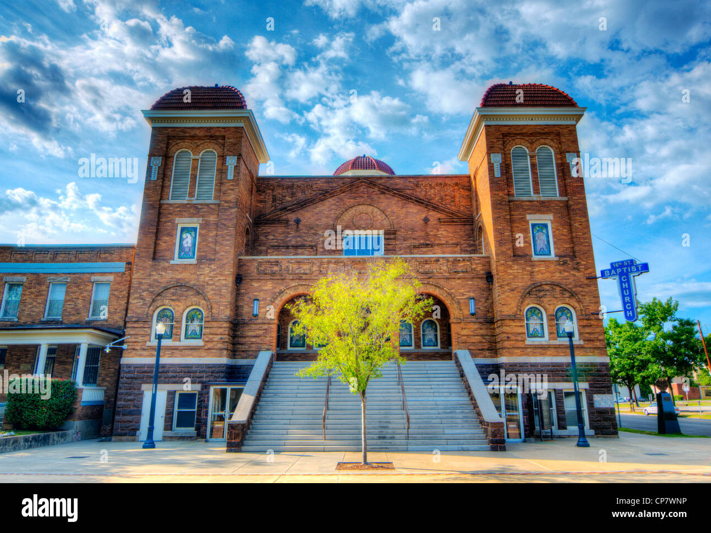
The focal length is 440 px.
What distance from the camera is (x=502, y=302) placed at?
18598 mm

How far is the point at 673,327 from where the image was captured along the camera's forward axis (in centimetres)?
3160

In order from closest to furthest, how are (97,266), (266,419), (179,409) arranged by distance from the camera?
(266,419) → (179,409) → (97,266)

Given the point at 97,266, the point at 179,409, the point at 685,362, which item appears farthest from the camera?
the point at 685,362

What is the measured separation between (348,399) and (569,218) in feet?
41.9

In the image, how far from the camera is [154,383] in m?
15.6

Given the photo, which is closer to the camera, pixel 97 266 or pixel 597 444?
pixel 597 444

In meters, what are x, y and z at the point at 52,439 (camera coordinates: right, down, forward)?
(-11.24, 6.41, 16.32)

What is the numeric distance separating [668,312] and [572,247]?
18094 millimetres

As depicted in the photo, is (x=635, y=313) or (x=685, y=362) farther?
(x=685, y=362)

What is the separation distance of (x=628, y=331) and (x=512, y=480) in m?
28.8

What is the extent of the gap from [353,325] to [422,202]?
1283 cm

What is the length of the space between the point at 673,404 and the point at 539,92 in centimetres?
1636

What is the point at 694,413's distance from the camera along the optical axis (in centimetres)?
3819

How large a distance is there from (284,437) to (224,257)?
8.44 meters

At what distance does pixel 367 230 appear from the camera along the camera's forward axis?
23174mm

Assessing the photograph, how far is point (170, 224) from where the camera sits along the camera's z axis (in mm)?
19927

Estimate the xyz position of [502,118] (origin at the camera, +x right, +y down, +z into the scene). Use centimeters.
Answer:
(699, -700, 2090)

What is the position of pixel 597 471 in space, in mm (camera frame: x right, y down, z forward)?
(5611, 4756, 10244)

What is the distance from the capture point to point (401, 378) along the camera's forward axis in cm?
1600

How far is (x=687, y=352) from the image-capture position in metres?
31.1

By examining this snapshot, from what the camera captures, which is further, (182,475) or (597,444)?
(597,444)

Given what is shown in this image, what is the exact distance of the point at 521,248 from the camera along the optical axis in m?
19.4
